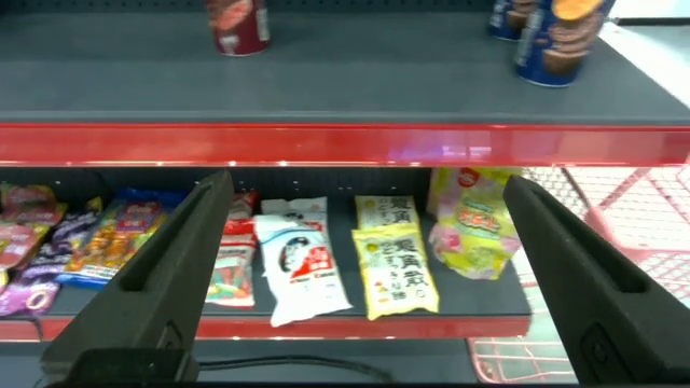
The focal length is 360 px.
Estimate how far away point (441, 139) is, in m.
0.313
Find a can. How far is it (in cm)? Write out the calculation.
Pixel: (566, 21)
Opposite edges: (528, 19), (590, 50)
Apparent size = sqrt((590 - 528)^2 + (50 - 19)^2) = 69 px
Actual size: about 6.3 cm
Distance from the camera = focal length * actual size / apparent size = 360 * 6.3 / 69 = 32.9 cm
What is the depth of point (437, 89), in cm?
34.7
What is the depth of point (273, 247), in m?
0.614
